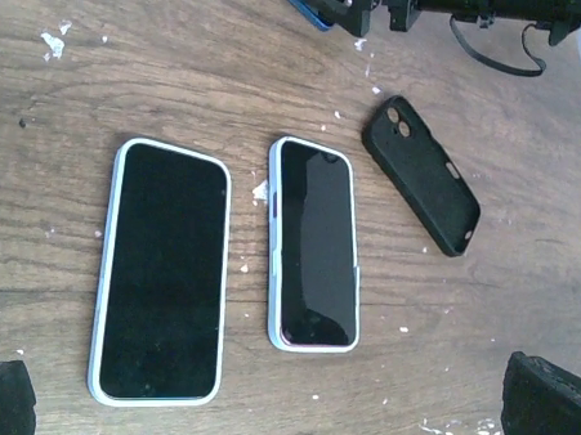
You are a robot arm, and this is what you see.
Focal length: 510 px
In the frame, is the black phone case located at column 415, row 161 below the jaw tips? no
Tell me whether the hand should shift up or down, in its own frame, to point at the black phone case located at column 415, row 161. down
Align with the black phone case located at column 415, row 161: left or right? right
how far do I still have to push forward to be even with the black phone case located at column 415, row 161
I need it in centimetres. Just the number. 36.6
